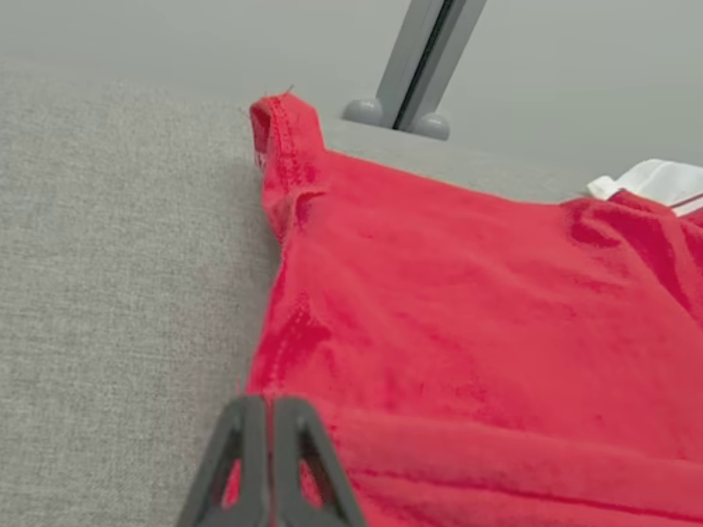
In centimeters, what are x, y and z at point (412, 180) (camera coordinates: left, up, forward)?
(-2.7, 3.6, 32.0)

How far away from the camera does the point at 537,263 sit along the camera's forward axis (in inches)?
11.80

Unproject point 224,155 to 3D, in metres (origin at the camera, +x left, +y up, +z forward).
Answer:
(0.057, 0.048, 0.316)

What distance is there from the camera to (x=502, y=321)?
10.39 inches

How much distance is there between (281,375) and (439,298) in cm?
9.0

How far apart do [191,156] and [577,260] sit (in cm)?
17.3

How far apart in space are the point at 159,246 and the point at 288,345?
0.07m

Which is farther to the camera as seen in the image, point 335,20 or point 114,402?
point 335,20

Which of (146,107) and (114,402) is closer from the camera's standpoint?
(114,402)

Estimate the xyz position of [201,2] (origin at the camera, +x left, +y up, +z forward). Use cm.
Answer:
(13.6, 23.4, 64.8)

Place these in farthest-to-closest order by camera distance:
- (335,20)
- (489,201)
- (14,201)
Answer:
(335,20), (489,201), (14,201)

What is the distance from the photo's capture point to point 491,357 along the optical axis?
0.24m

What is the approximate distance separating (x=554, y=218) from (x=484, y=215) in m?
0.04

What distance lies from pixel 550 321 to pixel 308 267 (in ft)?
0.33

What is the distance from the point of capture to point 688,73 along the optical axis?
0.75 m

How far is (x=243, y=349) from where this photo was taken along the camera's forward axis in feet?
0.71

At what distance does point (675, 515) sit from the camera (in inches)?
5.77

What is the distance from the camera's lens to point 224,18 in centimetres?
66.1

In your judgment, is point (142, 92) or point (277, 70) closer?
point (142, 92)

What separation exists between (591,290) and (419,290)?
0.08 metres

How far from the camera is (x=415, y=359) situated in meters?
0.23

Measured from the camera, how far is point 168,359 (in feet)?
0.68

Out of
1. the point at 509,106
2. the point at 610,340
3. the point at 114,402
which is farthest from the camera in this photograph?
the point at 509,106
